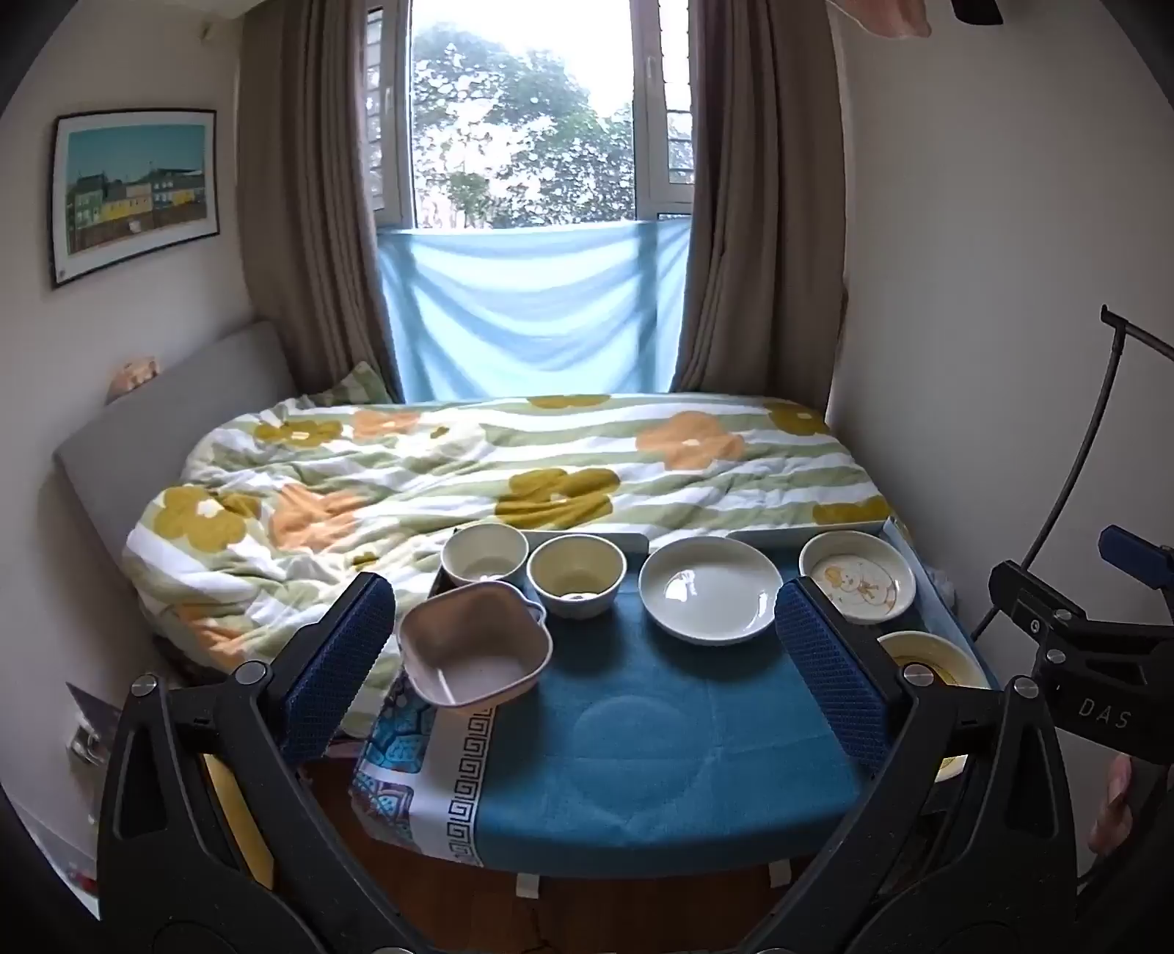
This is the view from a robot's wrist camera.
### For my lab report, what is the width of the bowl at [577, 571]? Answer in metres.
0.112 metres

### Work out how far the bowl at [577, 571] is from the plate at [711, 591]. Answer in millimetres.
170 millimetres

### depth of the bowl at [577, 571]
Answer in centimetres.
55.1 centimetres

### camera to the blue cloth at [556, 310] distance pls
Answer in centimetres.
159.4 centimetres

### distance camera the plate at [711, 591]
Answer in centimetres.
53.3 centimetres

